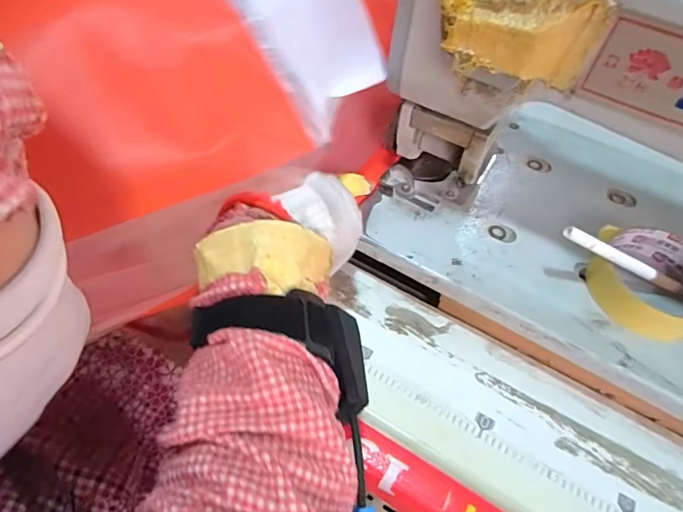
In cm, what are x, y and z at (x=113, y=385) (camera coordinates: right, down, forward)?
(-23.4, 13.3, 45.9)

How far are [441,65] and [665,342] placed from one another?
248 mm

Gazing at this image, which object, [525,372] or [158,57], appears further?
[525,372]

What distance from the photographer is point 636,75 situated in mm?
250

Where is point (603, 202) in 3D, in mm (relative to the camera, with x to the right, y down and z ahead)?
(231, -47, 415)

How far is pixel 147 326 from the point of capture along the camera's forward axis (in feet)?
1.158

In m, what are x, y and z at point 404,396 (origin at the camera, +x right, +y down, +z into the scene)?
(0.047, 0.107, 0.349)

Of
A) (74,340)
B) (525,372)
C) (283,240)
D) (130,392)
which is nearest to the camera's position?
(74,340)

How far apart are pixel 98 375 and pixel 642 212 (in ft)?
1.739

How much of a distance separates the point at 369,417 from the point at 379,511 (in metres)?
0.717

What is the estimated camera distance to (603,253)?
324 mm

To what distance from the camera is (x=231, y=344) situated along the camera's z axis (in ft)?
0.665

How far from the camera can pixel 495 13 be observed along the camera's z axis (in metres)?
0.259

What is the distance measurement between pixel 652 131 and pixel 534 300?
13.5cm

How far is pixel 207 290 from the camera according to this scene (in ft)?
0.758

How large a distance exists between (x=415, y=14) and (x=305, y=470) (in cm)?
26.6

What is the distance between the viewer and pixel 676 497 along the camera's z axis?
0.322 m

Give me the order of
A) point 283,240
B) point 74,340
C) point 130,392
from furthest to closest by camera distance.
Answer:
1. point 130,392
2. point 283,240
3. point 74,340

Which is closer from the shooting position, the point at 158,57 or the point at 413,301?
the point at 158,57

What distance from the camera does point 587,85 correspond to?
0.873 ft

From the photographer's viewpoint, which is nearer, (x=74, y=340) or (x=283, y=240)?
(x=74, y=340)

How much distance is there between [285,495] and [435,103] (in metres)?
0.268

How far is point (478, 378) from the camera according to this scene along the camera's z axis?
0.362 meters
